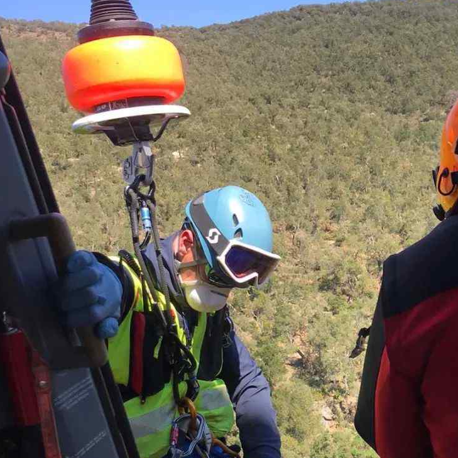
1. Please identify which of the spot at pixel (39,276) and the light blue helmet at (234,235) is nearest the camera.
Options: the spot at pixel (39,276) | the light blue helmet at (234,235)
the spot at pixel (39,276)
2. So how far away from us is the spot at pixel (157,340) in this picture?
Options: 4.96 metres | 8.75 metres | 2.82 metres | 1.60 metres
1.60 metres
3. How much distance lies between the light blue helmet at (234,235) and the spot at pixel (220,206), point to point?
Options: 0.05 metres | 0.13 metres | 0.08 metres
0.08 metres
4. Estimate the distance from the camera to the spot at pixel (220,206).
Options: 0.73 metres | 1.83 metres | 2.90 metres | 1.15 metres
1.83 metres
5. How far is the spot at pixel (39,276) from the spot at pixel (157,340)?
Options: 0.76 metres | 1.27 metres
0.76 metres
